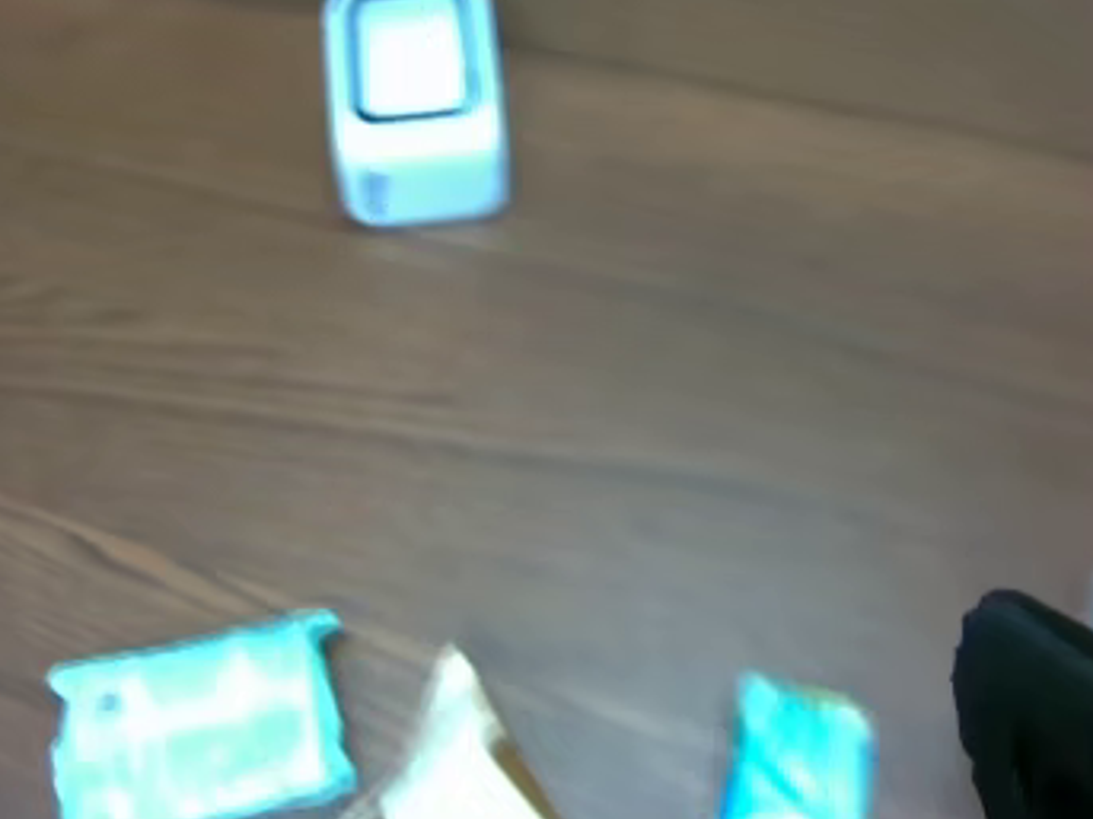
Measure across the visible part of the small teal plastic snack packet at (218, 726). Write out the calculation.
Physical size ≈ 12.5 cm
Opposite edges: (53, 759), (334, 703)
Size in pixels = √((334 - 53)² + (759 - 703)²) = 287 px
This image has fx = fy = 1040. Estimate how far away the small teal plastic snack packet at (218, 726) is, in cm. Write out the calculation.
Distance = focal length · physical size / size in pixels = 1040 · 12.5 / 287 = 45.3 cm
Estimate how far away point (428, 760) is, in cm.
39.4
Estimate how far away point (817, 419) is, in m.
0.518
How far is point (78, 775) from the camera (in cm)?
42.7
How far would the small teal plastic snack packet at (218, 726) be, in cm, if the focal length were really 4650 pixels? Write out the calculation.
Distance = focal length · physical size / size in pixels = 4650 · 12.5 / 287 = 202.5 cm
